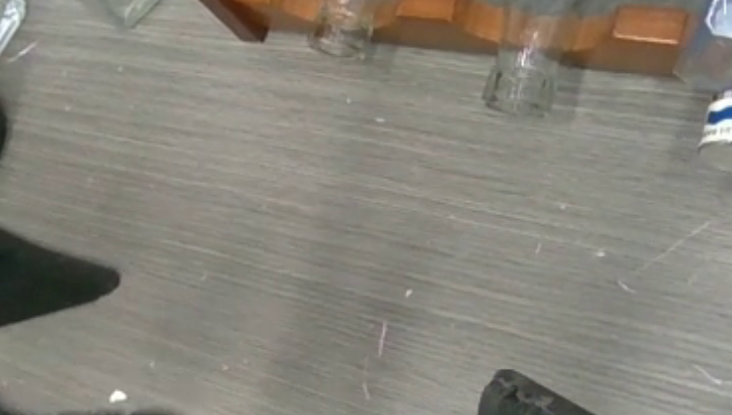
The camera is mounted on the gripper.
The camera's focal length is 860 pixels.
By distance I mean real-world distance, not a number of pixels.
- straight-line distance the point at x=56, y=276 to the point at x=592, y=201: 24 cm
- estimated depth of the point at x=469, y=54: 44 cm
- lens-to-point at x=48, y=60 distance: 54 cm
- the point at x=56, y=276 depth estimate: 31 cm
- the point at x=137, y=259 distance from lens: 47 cm
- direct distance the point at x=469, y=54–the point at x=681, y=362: 17 cm
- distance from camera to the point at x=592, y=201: 40 cm
